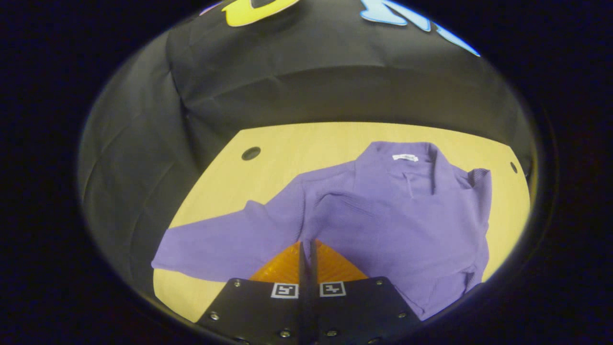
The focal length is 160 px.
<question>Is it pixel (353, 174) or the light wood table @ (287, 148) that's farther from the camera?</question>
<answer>light wood table @ (287, 148)</answer>
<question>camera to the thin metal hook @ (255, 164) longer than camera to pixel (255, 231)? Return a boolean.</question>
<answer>not in this picture</answer>
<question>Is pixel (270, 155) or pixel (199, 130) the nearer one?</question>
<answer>pixel (270, 155)</answer>
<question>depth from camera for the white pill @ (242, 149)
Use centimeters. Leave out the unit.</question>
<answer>not in the image</answer>
